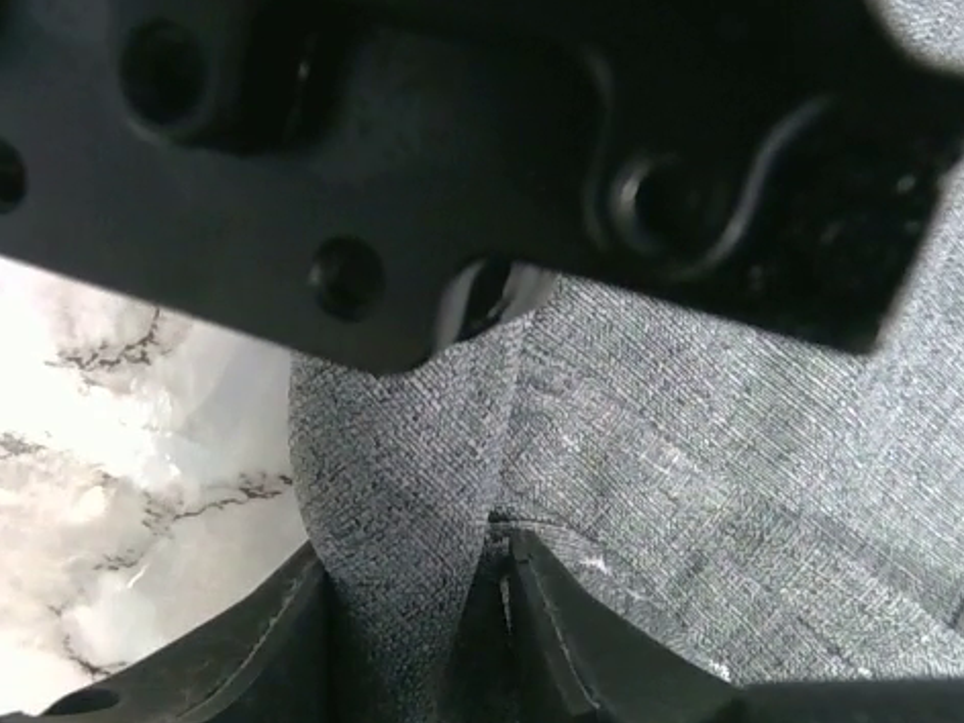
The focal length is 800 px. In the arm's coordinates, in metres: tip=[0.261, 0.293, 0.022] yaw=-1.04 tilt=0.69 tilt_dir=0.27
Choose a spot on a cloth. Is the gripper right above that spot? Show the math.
Cloth: at (791, 509)
Where the gripper would land: (426, 549)
Error right in the picture: about 0.079 m
Error up in the picture: about 0.001 m
Picture right, in the arm's axes = (cos(yaw), sin(yaw)) = (cos(-1.04), sin(-1.04)) = (0.506, -0.862)
Picture up, in the arm's axes = (-sin(yaw), cos(yaw)) = (0.862, 0.506)
Move = error right * picture right + error up * picture up = 0.079 * (0.506, -0.862) + 0.001 * (0.862, 0.506) = (0.041, -0.068) m
Goal = tip + move = (0.261, 0.293) + (0.041, -0.068) = (0.302, 0.225) m
Length of the move = sqrt(0.041^2 + (-0.068)^2) = 0.079 m
Lined up (within 0.02 m)? 0.079 >= 0.02, so no
